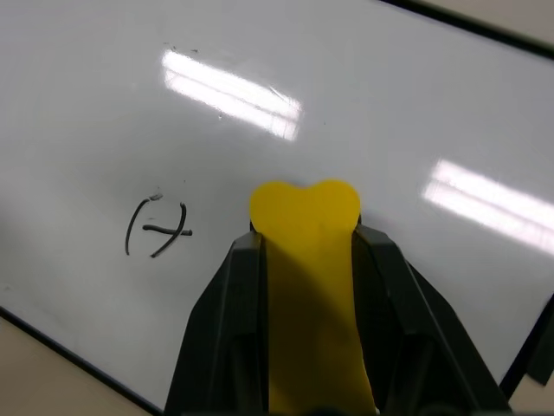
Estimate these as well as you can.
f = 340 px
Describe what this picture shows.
A black gripper with a yellow piece in the middle is over a glossy white board that has a few black marker strokes and bright light reflections on it.
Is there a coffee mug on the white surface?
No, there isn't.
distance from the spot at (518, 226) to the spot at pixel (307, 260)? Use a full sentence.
The spot at (518, 226) and the spot at pixel (307, 260) sit about 8.0 centimetres from each other.
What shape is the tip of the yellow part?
The tip has two rounded bumps with a shallow dip between them, like the top of a heart.
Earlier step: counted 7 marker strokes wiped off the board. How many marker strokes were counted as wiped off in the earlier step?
7 strokes
